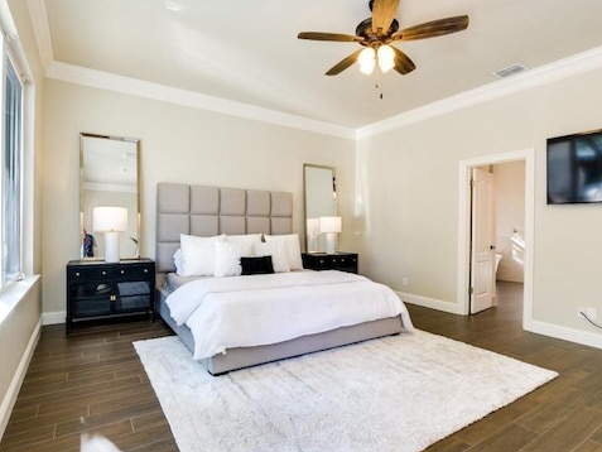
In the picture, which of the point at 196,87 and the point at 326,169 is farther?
the point at 326,169

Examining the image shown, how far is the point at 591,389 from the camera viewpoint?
2.73 metres

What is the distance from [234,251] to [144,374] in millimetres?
1760

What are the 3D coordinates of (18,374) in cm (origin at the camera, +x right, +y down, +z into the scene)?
(-207, 108, 233)

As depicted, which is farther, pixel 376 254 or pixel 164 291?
pixel 376 254

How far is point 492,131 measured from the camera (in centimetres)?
453

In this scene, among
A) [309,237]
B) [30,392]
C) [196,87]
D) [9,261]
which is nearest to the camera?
[30,392]

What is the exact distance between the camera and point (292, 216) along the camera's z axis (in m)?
5.60

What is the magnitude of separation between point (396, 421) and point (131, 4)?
378 cm

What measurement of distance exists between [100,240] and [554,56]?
554 cm

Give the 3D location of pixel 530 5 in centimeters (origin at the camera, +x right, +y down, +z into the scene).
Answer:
(188, -182, 291)

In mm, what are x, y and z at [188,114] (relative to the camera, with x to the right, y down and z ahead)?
(-1622, -1599, 4747)

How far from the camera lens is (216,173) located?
4.97 metres

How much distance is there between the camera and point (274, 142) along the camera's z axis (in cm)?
553

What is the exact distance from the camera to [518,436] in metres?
2.07

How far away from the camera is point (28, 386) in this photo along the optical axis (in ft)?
7.78

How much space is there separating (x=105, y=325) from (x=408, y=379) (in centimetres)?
342

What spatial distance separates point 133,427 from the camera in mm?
1983

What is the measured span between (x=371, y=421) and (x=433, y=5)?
320 centimetres

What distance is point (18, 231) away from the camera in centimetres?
295

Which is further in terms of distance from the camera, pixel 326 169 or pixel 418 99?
pixel 326 169

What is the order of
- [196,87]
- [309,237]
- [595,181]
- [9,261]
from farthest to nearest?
1. [309,237]
2. [196,87]
3. [595,181]
4. [9,261]

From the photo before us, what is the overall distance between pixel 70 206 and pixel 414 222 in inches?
191
